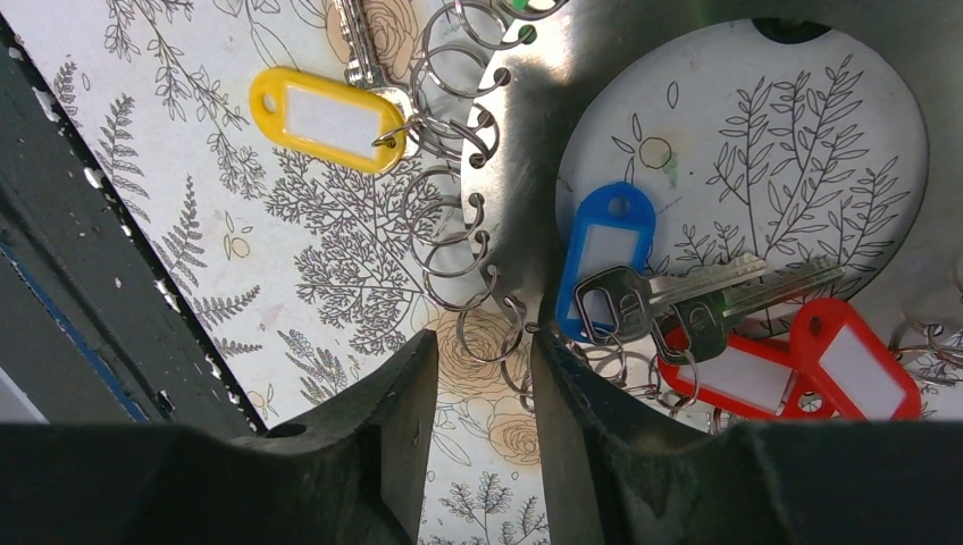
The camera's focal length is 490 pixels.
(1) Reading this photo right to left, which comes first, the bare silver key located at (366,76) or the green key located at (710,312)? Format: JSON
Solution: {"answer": "the green key"}
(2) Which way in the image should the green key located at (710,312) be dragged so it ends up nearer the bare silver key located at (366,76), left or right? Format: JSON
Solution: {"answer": "left"}
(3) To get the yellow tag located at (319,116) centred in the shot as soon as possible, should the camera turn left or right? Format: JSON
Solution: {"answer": "left"}
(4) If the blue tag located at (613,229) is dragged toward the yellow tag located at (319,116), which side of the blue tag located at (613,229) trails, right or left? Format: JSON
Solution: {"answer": "right"}
